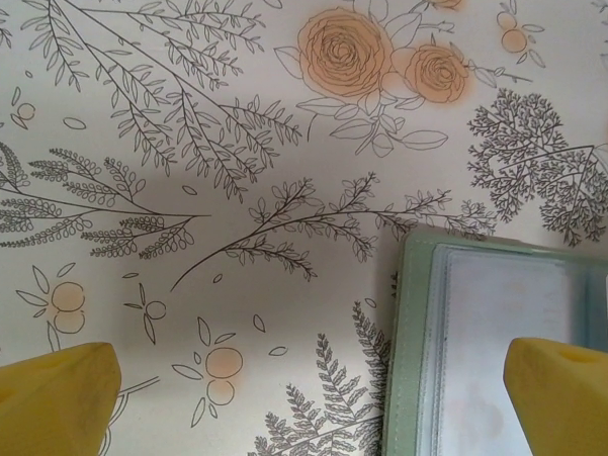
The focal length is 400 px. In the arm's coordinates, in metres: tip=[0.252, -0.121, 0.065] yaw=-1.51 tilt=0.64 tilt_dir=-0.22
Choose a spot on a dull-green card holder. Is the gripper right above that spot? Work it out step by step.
Dull-green card holder: at (416, 352)
Going straight down, the gripper lands at: (284, 329)
Error right in the picture: about 0.047 m
Error up in the picture: about -0.009 m
Picture right, in the arm's axes = (cos(yaw), sin(yaw)) = (cos(-1.51), sin(-1.51)) = (0.061, -0.998)
Picture up, in the arm's axes = (-sin(yaw), cos(yaw)) = (0.998, 0.061)
Move = error right * picture right + error up * picture up = 0.047 * (0.061, -0.998) + (-0.009) * (0.998, 0.061) = (-0.006, -0.047) m
New position = tip + move = (0.252, -0.121) + (-0.006, -0.047) = (0.246, -0.168) m
Distance to move = sqrt((-0.006)^2 + (-0.047)^2) = 0.047 m
Lined up (within 0.02 m)? 0.047 >= 0.02, so no
